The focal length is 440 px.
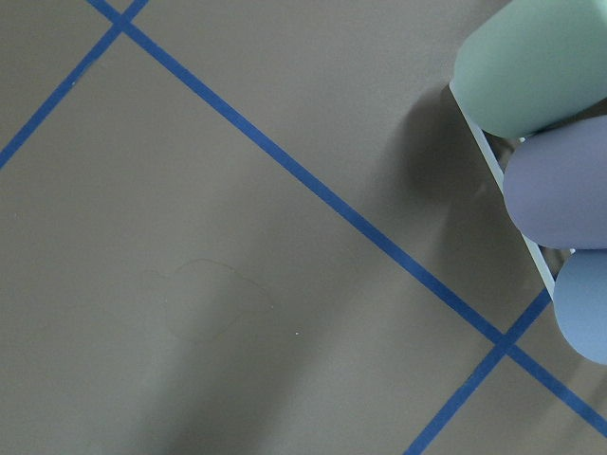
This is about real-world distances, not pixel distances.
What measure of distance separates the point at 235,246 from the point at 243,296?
3.9 cm

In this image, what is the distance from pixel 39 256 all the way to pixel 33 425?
5.27 inches

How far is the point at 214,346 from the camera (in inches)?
13.45

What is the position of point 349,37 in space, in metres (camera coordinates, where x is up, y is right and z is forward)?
(0.150, 0.037, 0.349)

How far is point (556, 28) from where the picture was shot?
0.660 ft

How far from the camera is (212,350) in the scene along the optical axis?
34.2 cm

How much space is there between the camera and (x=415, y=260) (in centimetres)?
33.8

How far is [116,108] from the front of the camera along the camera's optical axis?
356 mm

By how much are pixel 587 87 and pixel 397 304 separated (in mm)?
190

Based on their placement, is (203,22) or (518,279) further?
(203,22)

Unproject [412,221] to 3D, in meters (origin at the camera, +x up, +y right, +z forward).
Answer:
(0.004, 0.084, 0.339)

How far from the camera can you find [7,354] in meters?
0.349

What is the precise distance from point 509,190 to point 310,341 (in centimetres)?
17.9

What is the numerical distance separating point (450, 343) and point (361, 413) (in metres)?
0.086

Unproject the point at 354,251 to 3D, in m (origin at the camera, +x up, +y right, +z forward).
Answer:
(-0.020, 0.039, 0.340)

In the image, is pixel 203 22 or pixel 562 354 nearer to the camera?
pixel 562 354

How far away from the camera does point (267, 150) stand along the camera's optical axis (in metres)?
0.348

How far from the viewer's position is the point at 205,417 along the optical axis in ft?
1.112

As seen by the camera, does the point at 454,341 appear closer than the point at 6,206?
Yes

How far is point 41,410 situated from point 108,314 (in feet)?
0.307

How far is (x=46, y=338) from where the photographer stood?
0.348 meters
